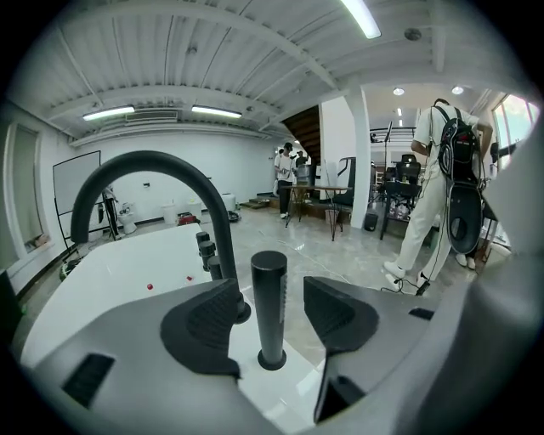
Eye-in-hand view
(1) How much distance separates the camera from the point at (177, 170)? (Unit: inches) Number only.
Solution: 4.7
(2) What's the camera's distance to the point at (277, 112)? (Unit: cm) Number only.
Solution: 304.0
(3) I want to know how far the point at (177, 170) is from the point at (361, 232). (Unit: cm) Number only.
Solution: 252.1
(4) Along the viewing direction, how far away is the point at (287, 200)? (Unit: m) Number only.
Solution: 2.916
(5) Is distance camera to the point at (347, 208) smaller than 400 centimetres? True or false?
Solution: true
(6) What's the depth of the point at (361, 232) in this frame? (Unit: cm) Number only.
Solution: 198.3
